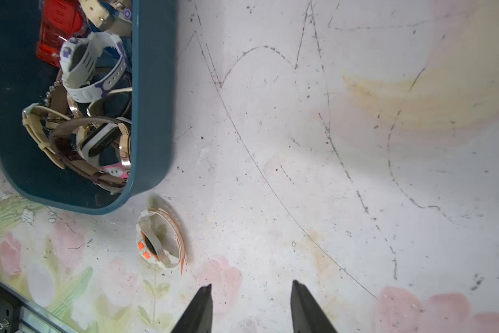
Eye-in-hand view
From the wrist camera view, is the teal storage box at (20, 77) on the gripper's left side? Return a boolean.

True

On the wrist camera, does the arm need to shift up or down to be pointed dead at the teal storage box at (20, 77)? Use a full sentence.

For the jaws to point directly at the teal storage box at (20, 77), the camera frame direction is up.

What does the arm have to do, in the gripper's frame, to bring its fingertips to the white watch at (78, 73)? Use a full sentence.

From the current fingertip position, the white watch at (78, 73) is reached by moving 5.7 inches to the left, 3.4 inches up and 5.0 inches forward.

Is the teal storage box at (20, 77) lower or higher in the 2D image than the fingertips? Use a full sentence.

In the 2D image, the teal storage box at (20, 77) appears higher than the fingertips.

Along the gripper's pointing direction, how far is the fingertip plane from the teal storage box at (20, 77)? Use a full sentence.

Along the tool axis, the teal storage box at (20, 77) sits beyond the tool tip by 6.5 inches.

